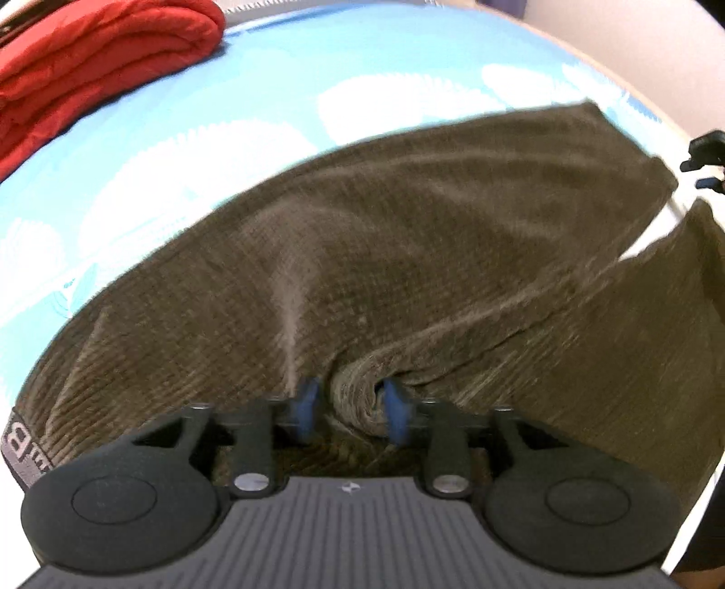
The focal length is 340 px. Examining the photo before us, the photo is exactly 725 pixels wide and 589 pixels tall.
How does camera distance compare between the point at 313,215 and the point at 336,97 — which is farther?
the point at 336,97

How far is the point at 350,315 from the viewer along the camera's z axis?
0.204 m

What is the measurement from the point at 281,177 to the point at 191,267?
4.23 inches

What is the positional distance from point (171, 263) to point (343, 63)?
0.446 m

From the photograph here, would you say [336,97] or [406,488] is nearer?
[406,488]

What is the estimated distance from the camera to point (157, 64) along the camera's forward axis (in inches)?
17.67

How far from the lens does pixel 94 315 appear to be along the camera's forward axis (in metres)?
0.208

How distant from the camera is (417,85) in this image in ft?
1.364

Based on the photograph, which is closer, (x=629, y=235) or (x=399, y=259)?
(x=399, y=259)

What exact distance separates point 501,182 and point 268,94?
0.340 meters

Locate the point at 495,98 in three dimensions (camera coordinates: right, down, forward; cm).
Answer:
(21.4, -30.9, 41.2)

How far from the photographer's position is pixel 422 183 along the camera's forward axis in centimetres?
26.0

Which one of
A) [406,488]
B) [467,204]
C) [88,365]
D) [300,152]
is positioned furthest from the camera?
[300,152]

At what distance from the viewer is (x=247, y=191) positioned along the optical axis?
0.882 ft

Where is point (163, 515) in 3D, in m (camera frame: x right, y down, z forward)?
(-0.035, 0.039, 0.046)

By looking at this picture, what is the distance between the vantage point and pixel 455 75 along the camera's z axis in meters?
0.446

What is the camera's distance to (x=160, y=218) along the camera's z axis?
0.926 feet

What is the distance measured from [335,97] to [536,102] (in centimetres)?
32.9

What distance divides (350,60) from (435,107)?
0.680 feet

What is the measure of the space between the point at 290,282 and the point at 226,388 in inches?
3.13

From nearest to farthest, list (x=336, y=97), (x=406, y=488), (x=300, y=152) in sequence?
(x=406, y=488) < (x=300, y=152) < (x=336, y=97)

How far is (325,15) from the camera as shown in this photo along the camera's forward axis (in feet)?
2.102

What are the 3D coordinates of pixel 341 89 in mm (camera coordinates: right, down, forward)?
(-16, -297, 403)
